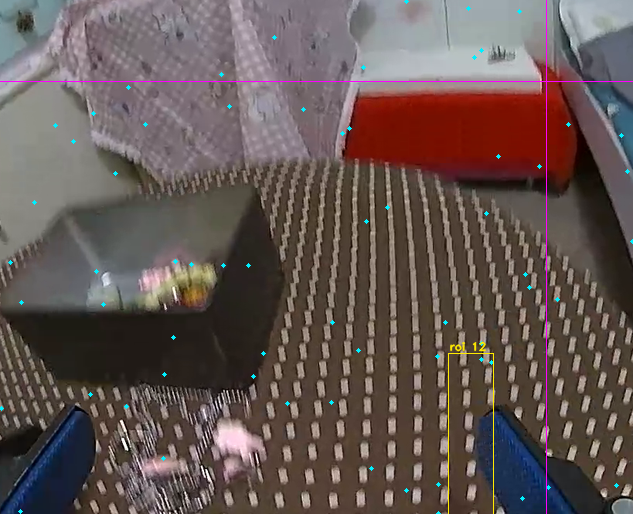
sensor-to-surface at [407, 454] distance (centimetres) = 19.6
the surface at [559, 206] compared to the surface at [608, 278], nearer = surface at [608, 278]
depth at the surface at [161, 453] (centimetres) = 21.7
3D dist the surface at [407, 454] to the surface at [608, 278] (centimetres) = 116.5
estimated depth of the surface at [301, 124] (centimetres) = 105.8
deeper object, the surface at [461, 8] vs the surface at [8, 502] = surface at [461, 8]
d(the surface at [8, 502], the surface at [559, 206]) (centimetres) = 153.0
